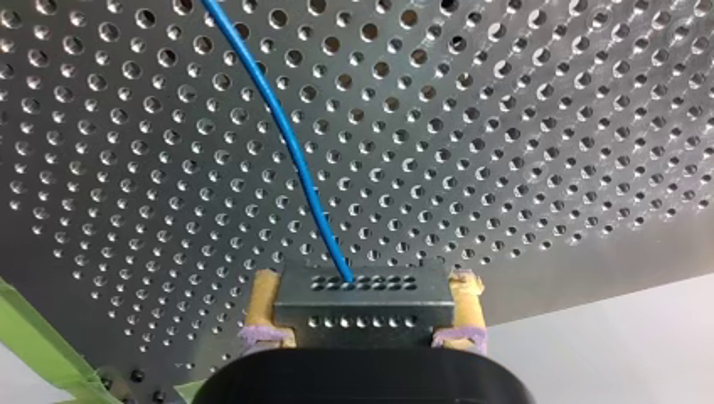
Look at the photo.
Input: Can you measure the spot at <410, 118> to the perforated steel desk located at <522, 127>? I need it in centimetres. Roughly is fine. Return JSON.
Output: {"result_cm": 6}
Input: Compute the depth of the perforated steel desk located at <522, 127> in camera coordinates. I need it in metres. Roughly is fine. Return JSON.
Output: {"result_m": 0.29}
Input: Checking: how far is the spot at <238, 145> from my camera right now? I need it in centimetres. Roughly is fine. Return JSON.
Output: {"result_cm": 28}
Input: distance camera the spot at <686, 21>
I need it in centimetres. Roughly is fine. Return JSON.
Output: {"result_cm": 26}
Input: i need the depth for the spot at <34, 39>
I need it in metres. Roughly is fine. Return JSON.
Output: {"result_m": 0.25}
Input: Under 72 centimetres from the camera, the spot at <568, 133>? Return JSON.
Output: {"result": true}
